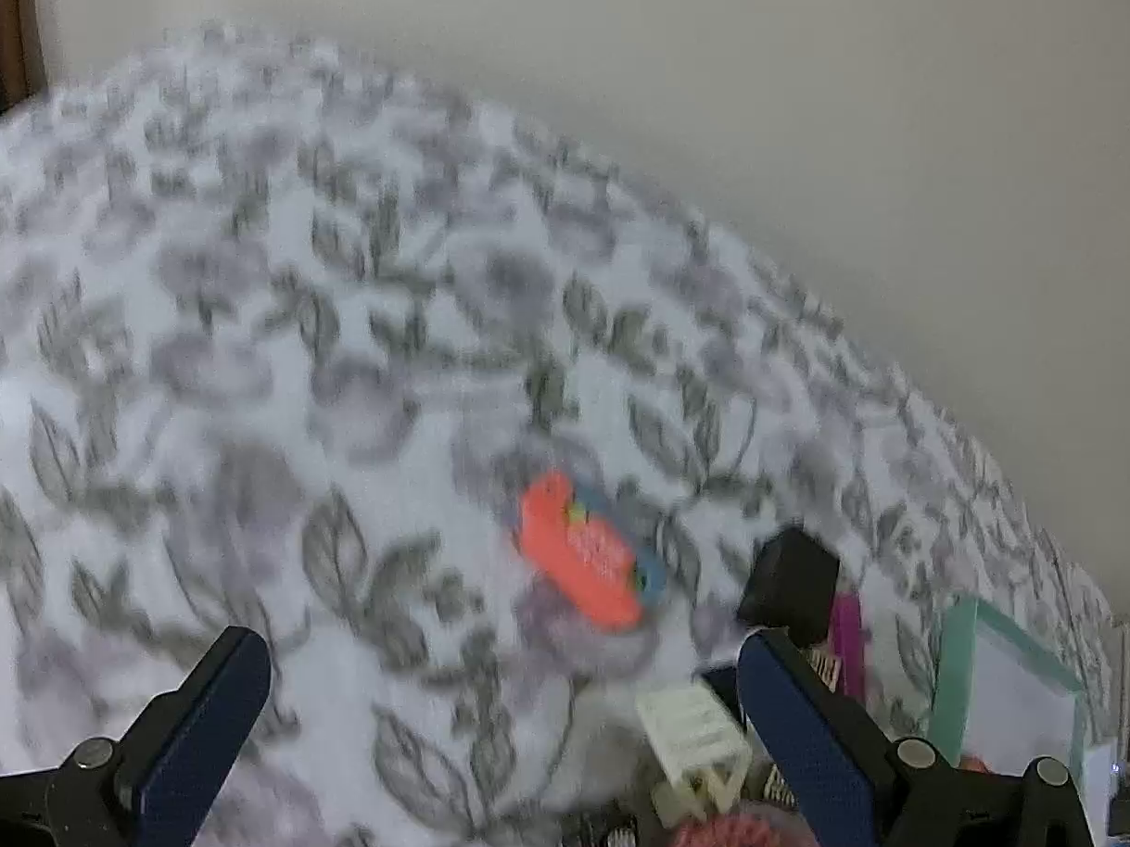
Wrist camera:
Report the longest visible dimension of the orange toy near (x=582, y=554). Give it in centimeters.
Approximately 7.0cm.

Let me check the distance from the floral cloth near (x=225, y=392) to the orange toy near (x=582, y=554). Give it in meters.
Approximately 0.174m.

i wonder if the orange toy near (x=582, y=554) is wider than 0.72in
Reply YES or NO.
YES.

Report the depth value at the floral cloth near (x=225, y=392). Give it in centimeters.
Approximately 24.0cm.

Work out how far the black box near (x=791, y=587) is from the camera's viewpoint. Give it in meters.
Approximately 0.232m.

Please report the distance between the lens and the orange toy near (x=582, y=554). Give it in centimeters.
Approximately 22.3cm.

